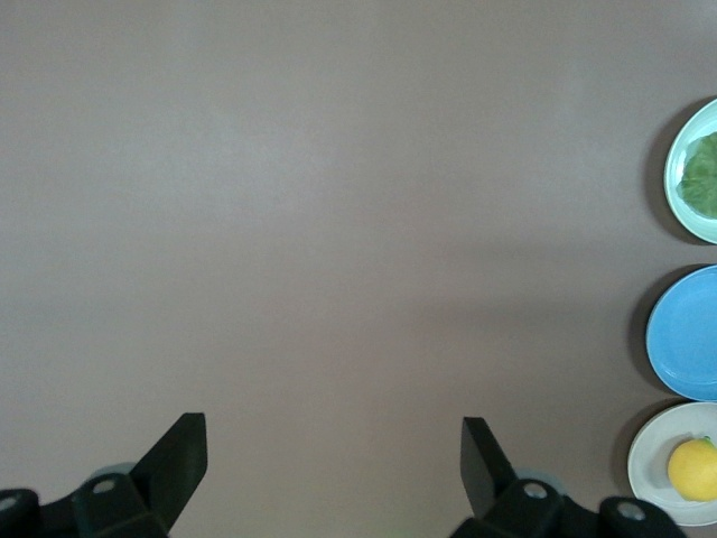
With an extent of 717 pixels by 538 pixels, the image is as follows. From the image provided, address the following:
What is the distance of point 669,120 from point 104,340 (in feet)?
2.804

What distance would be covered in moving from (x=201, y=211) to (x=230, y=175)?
0.217ft

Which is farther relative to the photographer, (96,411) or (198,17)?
(96,411)

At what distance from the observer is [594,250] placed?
60.4cm

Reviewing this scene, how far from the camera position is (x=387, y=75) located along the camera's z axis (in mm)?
575

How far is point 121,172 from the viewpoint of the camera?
60.6 cm

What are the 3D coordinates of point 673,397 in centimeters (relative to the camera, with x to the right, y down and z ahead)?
(46.0, 18.2, 63.5)

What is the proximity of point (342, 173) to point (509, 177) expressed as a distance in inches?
9.00

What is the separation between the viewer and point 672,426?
63.1 cm

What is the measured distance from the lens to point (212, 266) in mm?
624

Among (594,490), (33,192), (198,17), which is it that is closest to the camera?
(198,17)

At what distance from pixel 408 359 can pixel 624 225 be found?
13.97 inches

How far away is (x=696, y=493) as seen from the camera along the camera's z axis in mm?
607

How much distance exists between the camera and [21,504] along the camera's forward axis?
0.096 m

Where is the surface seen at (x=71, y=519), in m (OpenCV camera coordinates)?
(-0.067, 0.057, 0.100)

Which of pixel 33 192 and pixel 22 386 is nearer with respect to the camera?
pixel 33 192

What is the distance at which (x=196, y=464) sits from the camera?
144 mm
